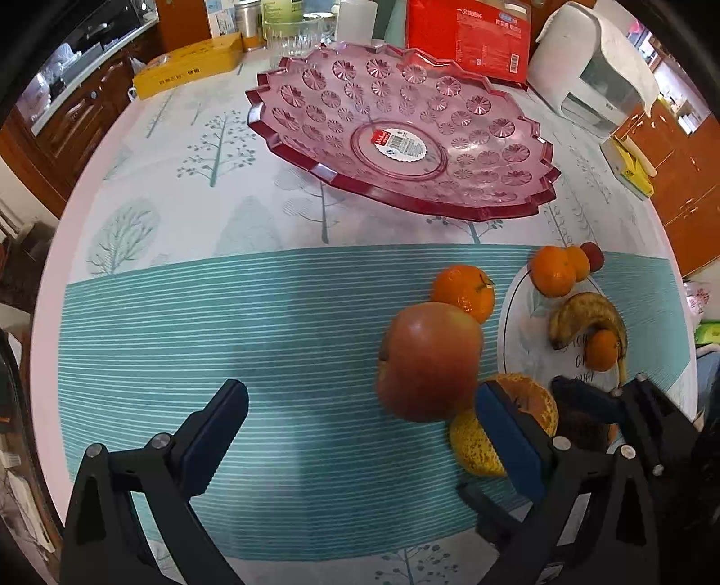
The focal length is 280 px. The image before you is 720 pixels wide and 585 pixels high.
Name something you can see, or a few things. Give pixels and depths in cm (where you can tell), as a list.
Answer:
- red package (468, 35)
- white appliance (593, 67)
- yellow box (189, 67)
- tangerine (463, 293): 16.4 cm
- yellow speckled pear (481, 441)
- pink glass bowl (405, 134)

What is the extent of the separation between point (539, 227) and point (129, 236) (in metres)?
0.407

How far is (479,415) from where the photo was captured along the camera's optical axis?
0.338 feet

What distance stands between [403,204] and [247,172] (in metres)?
0.163

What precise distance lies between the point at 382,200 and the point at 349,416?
0.428 ft

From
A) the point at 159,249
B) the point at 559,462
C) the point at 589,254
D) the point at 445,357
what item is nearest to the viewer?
the point at 559,462

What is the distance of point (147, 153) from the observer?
217 mm

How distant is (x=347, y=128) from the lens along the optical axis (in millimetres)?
240

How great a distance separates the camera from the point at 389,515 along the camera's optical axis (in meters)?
0.149

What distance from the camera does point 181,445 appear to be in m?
0.064

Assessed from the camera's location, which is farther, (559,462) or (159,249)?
(159,249)

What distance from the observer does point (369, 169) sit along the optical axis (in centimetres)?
22.6

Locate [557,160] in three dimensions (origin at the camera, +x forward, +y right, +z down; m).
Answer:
(0.294, 0.300, -0.218)

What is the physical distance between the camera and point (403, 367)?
0.414 ft

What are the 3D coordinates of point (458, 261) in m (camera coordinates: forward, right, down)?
(0.212, 0.081, -0.035)

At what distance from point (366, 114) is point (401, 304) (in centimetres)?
21.6

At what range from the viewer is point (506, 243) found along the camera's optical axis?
0.225m

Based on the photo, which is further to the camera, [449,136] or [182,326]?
[449,136]
